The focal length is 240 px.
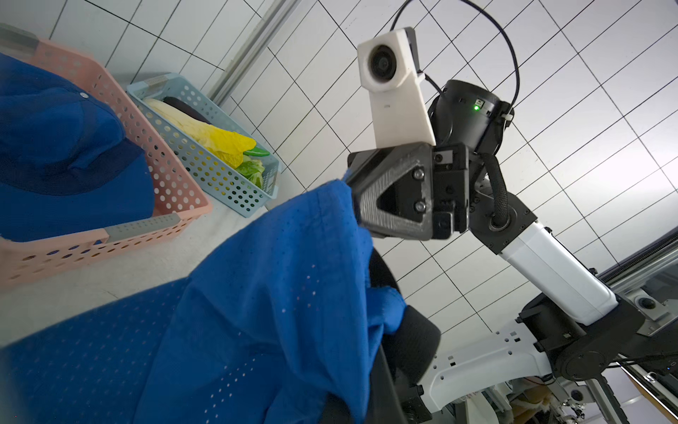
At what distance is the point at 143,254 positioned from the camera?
330 millimetres

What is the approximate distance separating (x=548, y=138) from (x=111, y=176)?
80.5 centimetres

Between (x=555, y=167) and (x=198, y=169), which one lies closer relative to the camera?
(x=198, y=169)

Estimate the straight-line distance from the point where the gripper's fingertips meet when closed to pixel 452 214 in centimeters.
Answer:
10.9

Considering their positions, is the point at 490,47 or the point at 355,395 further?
the point at 490,47

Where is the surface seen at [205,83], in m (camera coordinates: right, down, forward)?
(-0.378, -0.317, 0.617)

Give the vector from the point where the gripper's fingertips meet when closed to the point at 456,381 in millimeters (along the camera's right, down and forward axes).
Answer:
(167, 202, 285)

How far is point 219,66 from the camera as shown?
0.608 metres

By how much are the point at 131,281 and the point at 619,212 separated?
92.0cm

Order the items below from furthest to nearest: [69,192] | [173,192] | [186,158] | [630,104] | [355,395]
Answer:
[630,104], [186,158], [173,192], [69,192], [355,395]

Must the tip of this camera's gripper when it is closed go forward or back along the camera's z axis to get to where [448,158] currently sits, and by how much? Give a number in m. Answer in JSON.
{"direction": "forward", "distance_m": 0.078}

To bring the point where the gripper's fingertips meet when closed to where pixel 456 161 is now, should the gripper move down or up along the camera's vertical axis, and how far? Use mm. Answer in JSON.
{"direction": "up", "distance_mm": 85}

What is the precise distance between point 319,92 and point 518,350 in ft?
2.123

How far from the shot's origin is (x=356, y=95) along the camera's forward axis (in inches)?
23.75

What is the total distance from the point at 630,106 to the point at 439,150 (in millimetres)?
634

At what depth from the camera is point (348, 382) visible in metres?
0.062

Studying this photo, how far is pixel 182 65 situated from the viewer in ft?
1.758

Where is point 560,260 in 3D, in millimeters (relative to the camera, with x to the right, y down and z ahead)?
(233, 50, 265)

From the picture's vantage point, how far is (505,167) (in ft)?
1.858

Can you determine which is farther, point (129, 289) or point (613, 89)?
point (613, 89)

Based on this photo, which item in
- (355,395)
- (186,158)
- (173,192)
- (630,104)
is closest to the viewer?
(355,395)

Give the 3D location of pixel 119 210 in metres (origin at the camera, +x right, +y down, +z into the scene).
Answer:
(-0.300, -0.004, 0.308)

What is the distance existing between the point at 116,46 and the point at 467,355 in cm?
78.8

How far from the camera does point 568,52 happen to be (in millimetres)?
501

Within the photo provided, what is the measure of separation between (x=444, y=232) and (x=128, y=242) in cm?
35.5

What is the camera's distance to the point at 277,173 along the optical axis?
0.613 metres

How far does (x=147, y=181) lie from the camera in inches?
13.18
